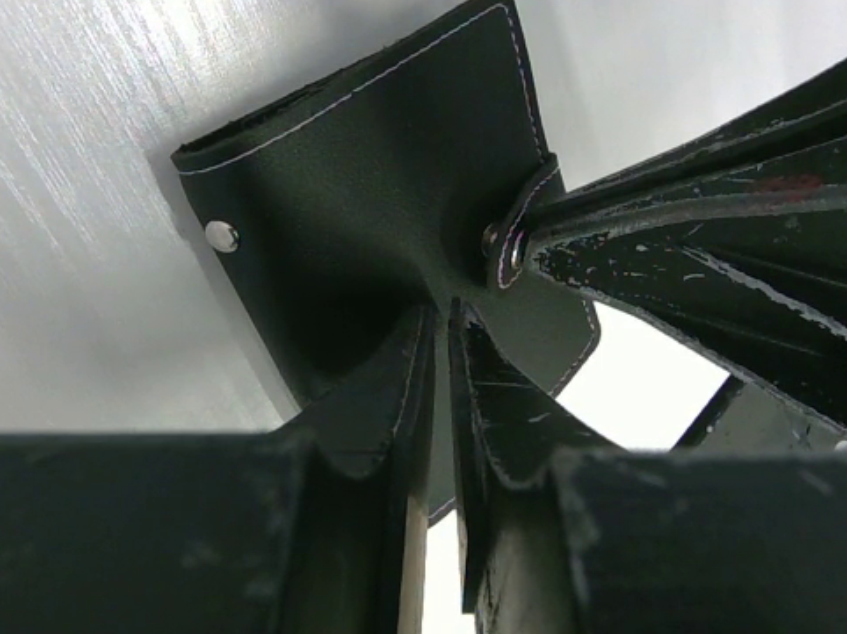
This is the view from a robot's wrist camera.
What lateral correction lines the TCP up with the black stitched case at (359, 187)? (Unit: mm)
=> left: 16mm
